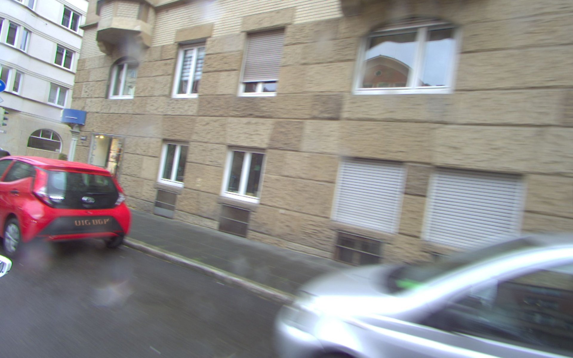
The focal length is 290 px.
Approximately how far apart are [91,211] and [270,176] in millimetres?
3881

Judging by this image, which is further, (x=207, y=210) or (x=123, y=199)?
(x=207, y=210)

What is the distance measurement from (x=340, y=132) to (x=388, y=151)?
3.72 ft

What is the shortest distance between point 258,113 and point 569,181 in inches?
251

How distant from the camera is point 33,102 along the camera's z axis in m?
23.8

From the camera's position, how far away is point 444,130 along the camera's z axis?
18.2 feet

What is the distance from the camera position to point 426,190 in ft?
18.5

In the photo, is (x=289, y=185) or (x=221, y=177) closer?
(x=289, y=185)

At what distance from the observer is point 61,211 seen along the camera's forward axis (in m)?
4.43

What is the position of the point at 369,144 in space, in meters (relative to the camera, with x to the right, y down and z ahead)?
(1.73, -0.86, 6.24)

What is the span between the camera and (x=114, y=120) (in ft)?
37.2

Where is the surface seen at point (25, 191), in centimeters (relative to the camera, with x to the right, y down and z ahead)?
(-379, 7, 426)

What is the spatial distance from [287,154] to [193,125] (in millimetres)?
3542

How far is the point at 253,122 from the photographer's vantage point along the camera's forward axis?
7.85 m

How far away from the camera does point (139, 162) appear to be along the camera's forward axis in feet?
33.8

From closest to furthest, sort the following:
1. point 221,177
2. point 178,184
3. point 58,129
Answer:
1. point 221,177
2. point 178,184
3. point 58,129

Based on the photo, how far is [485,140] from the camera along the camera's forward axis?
5.20m

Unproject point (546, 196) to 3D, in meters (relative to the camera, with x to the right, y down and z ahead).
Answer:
(4.17, 0.15, 4.74)

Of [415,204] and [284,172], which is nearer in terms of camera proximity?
[415,204]

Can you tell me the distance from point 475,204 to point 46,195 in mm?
7050

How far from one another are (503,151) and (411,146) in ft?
4.88

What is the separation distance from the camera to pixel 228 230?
8199 mm

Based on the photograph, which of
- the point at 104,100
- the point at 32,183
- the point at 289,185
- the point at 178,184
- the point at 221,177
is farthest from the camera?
the point at 104,100
